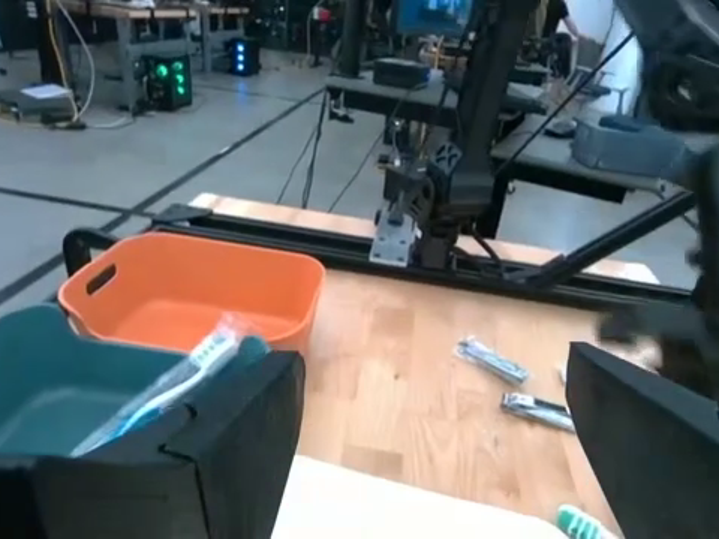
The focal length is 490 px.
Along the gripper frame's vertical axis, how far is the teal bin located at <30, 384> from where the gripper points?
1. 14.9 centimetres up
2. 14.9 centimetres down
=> 2.
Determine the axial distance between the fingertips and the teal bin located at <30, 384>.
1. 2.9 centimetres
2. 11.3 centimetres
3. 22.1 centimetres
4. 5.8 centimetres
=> 3.
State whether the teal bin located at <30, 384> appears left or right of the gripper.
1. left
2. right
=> 1.
